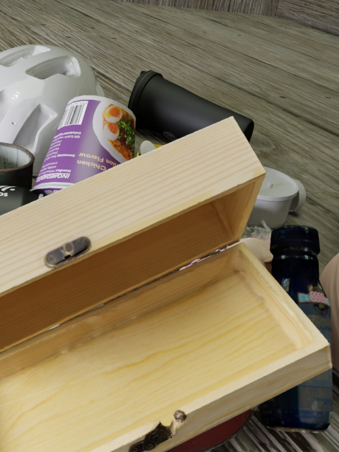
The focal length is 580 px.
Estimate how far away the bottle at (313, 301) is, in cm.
46.1
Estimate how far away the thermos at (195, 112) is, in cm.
101.6
